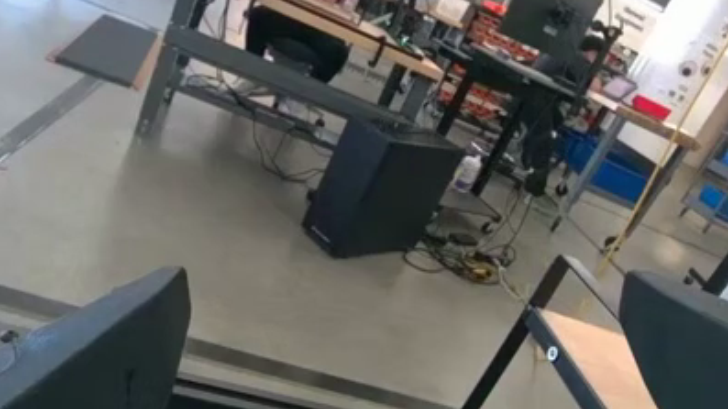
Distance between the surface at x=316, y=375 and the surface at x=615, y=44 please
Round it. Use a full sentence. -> distance from the surface at x=316, y=375 to the surface at x=615, y=44 is roughly 2.8 meters
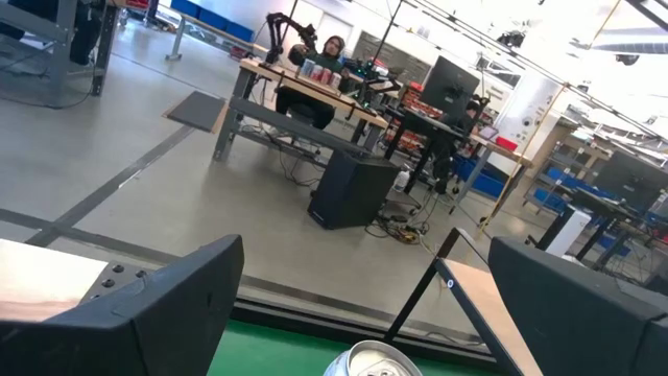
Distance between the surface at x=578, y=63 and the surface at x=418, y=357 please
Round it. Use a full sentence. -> distance from the surface at x=578, y=63 to the surface at x=418, y=357 is roughly 5.6 meters
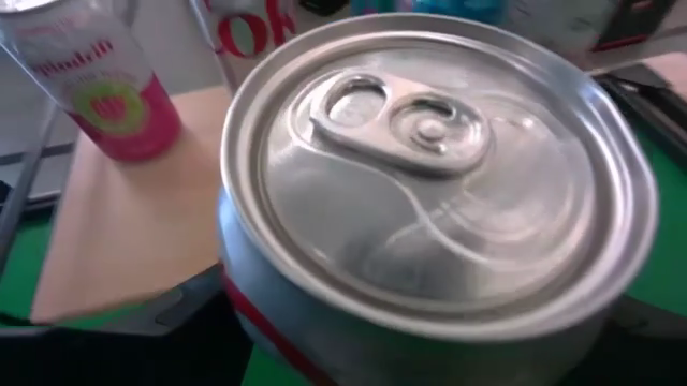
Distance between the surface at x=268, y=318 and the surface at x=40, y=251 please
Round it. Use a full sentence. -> distance from the surface at x=268, y=318 to the surface at x=40, y=251 is roughly 0.5 meters
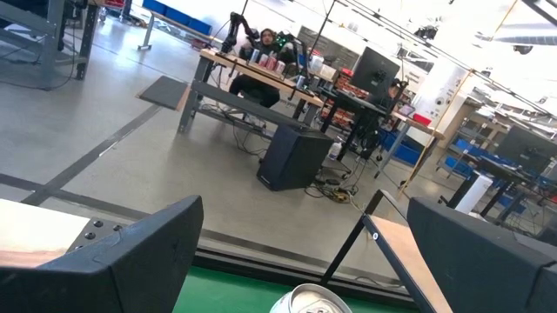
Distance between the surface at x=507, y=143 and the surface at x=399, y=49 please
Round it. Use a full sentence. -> distance from the surface at x=507, y=143 to the surface at x=399, y=49 is roughly 2.4 meters
